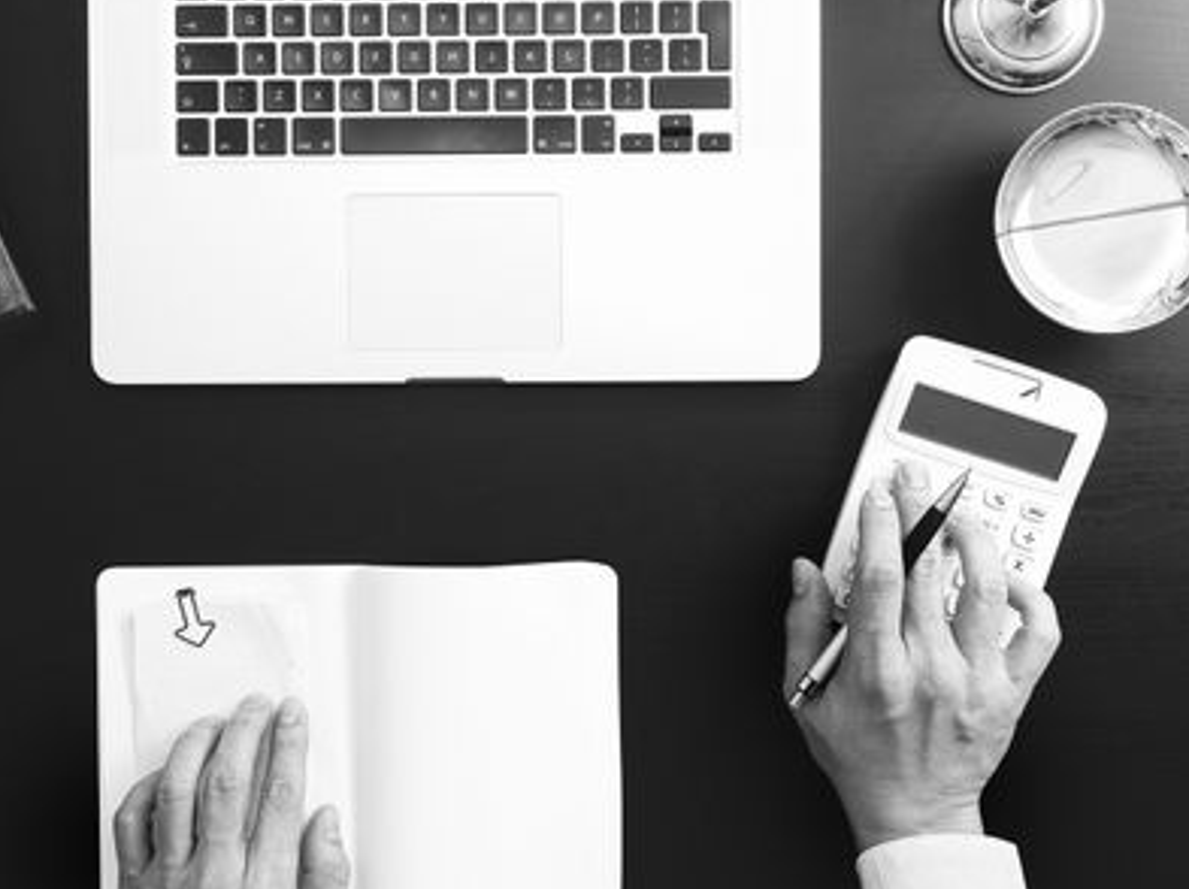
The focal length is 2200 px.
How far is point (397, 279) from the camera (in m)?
1.08
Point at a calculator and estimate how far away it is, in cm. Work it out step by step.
Location: (984, 442)
Opposite edges: (851, 482), (1105, 421)
Size in pixels = sqrt((1105 - 851)**2 + (482 - 421)**2) = 261 px
Physical size ~ 12.9 cm
Depth = focal length * physical size / size in pixels = 2200 * 12.9 / 261 = 108.7 cm
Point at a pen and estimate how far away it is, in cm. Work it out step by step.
Location: (909, 560)
Opposite edges: (794, 709), (972, 470)
Size in pixels = sqrt((972 - 794)**2 + (709 - 470)**2) = 298 px
Physical size ~ 14.3 cm
Depth = focal length * physical size / size in pixels = 2200 * 14.3 / 298 = 105.6 cm
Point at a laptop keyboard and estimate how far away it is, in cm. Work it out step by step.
Location: (455, 46)
Opposite edges: (176, 52), (727, 40)
Size in pixels = sqrt((727 - 176)**2 + (52 - 40)**2) = 551 px
Physical size ~ 26.9 cm
Depth = focal length * physical size / size in pixels = 2200 * 26.9 / 551 = 107.4 cm
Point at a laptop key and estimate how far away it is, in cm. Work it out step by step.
Location: (437, 134)
Opposite edges: (343, 137), (527, 134)
Size in pixels = sqrt((527 - 343)**2 + (137 - 134)**2) = 184 px
Physical size ~ 9.0 cm
Depth = focal length * physical size / size in pixels = 2200 * 9.0 / 184 = 107.6 cm
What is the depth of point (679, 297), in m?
1.08
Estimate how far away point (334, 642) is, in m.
1.09
